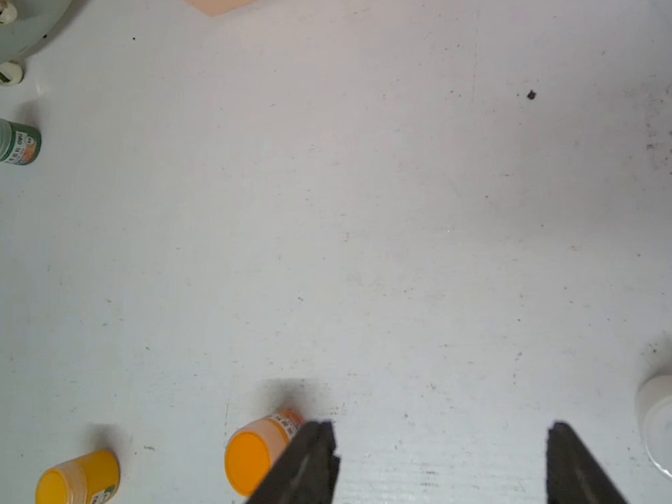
[request] Need the camera-distance difference: the point at (230, 256) minus the tabletop at (405, 209). I need it in cm.
[reply] By about 6.7 centimeters.
[request] What's the z-distance of the point at (262, 328) from the camera? I need it in cm.
[reply] Close to 31.5 centimeters.
[request] Which is farther out, the point at (634, 474) or the point at (369, 187)?
[reply] the point at (369, 187)
[request] Along the viewing direction, how far away is the orange paint can at (248, 458)? I need it in cm.
[reply] Roughly 27.2 centimeters from the viewpoint.
[request] What's the depth of the point at (482, 345) in this frame? I need it in cm.
[reply] I'd estimate 23.9 centimeters.
[request] Find the distance between the point at (375, 421) and the camera. I need it in cm.
[reply] It's roughly 27.1 centimeters from the lens.
[request] What distance separates the orange paint can at (248, 458) from the tabletop at (405, 209)? I need it in cm.
[reply] Just about 15.2 centimeters.
